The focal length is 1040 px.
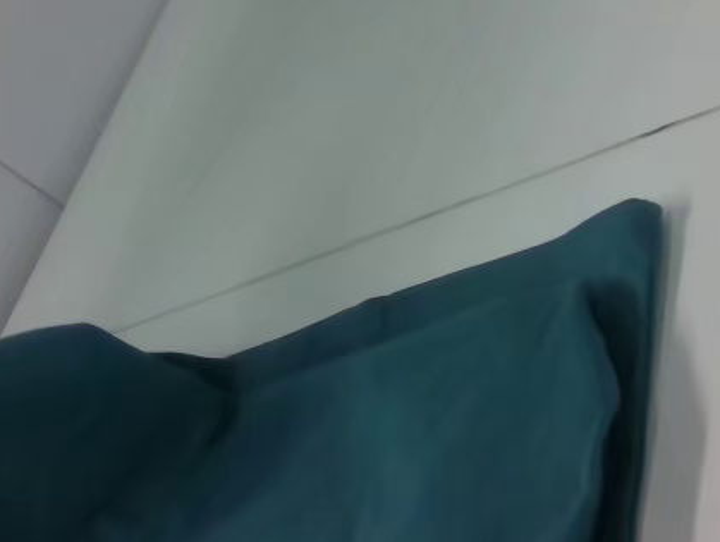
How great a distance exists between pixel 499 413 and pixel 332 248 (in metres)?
0.210

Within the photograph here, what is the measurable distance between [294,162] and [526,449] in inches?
13.96

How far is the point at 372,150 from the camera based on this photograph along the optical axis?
63.7 centimetres

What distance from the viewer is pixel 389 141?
0.628m

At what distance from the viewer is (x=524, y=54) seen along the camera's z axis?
572 mm

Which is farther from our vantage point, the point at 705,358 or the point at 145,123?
the point at 145,123

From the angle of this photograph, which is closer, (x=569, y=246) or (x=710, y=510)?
(x=710, y=510)

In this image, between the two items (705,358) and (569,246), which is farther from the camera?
(569,246)

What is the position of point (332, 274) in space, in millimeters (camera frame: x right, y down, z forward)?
(-16, 2, 589)

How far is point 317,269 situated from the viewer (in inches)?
23.80

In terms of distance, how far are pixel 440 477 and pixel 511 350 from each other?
0.061m

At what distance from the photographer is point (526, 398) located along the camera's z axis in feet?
1.371

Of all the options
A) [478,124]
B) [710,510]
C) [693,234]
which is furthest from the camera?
[478,124]

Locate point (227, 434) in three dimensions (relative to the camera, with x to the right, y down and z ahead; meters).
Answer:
(-0.069, 0.085, 0.544)

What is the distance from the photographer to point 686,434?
36.1cm

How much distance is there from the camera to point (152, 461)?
532 millimetres

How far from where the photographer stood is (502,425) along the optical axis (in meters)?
0.415

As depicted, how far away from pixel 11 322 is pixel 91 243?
12.1 cm

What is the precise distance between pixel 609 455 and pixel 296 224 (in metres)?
0.323

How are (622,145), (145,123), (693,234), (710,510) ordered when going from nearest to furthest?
(710,510), (693,234), (622,145), (145,123)

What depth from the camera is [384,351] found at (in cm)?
49.7

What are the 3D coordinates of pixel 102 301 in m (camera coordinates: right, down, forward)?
(-0.207, 0.025, 0.828)

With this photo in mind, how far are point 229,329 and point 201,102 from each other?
34.7cm
